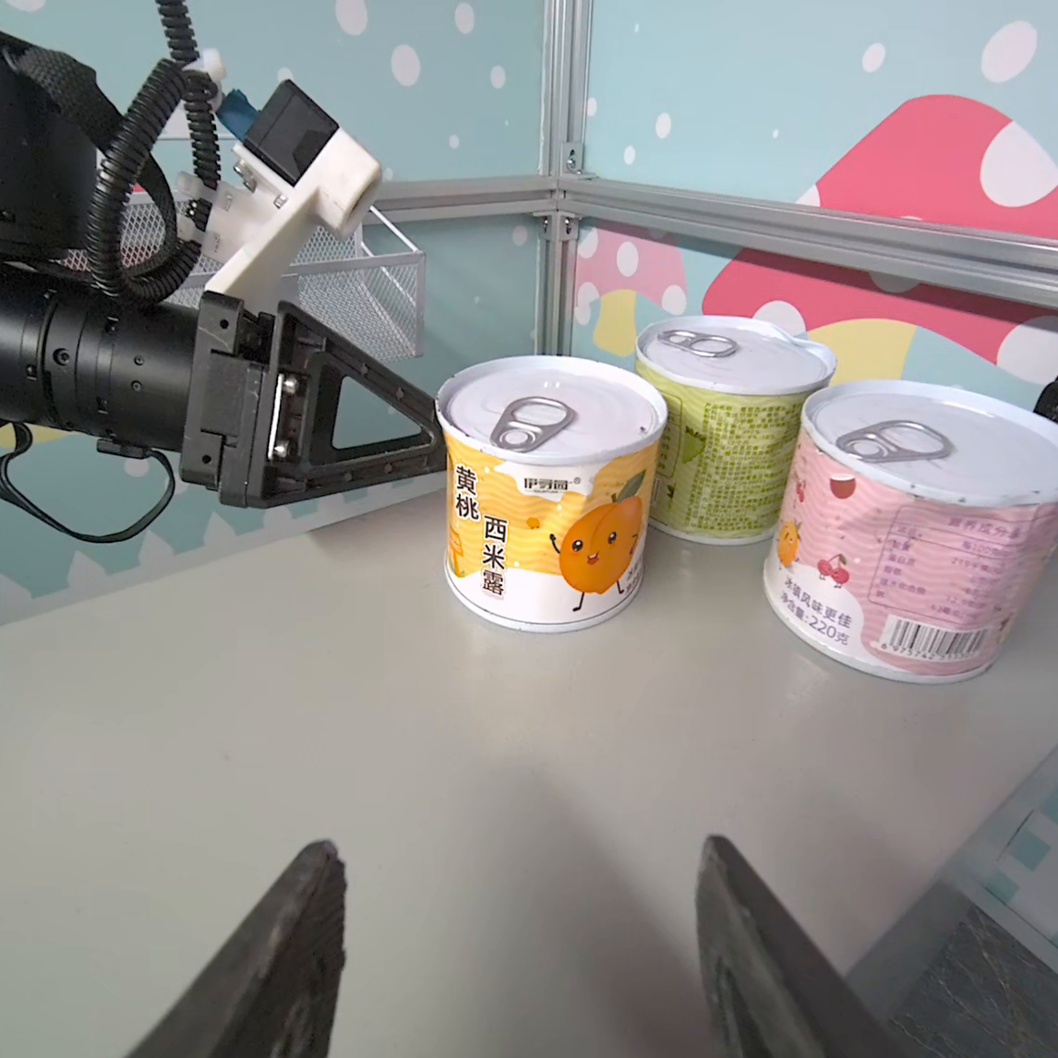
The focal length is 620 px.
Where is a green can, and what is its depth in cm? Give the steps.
Location: (733, 375)
Edge pixels: (669, 533), (749, 320)
Apparent size = sqrt((749 - 669)**2 + (533 - 320)**2) = 228 px
Actual size ~ 9.2 cm
Distance from the camera = focal length * actual size / apparent size = 620 * 9.2 / 228 = 25.0 cm
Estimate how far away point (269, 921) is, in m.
0.070
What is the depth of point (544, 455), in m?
0.176
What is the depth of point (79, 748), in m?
0.167
